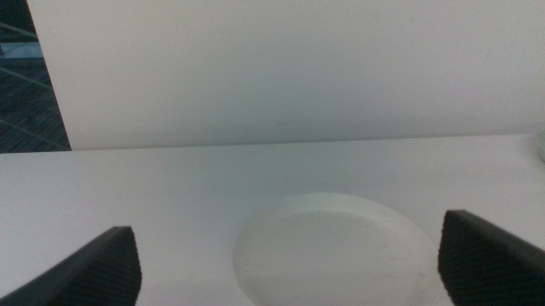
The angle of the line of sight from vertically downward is 62 deg.
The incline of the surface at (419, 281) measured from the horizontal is 2 deg.
